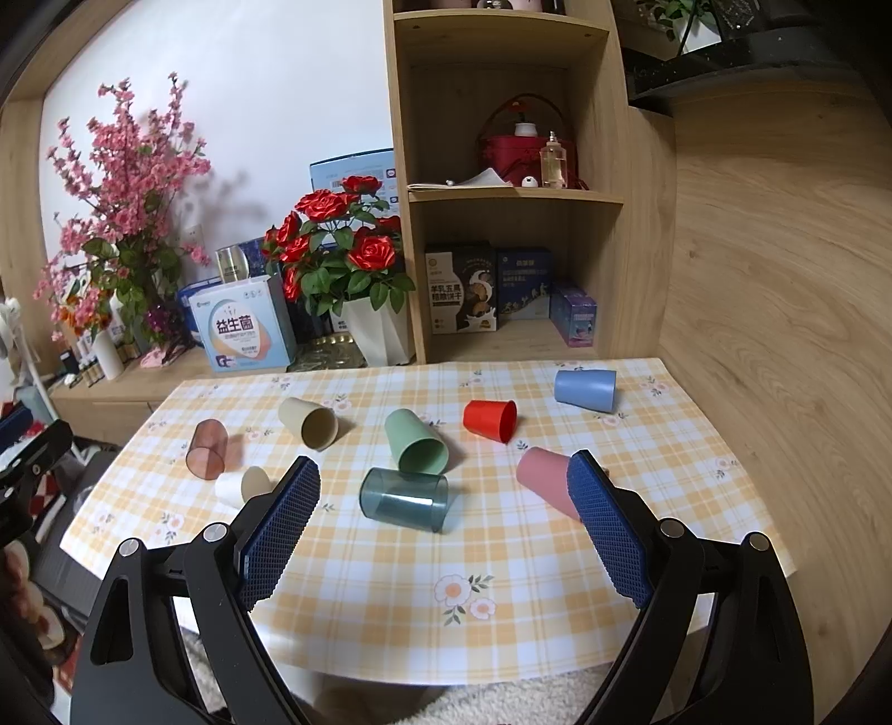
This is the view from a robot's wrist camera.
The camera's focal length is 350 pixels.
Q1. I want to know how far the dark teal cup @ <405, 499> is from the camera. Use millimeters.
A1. 361 mm

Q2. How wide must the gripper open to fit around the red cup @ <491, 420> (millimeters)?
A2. 57 mm

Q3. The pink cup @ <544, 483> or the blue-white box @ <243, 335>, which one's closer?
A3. the pink cup

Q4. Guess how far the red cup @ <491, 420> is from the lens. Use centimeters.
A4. 48.8 cm

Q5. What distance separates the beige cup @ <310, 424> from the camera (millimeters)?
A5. 537 mm

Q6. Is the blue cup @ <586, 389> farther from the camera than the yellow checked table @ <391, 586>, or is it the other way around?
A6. the blue cup

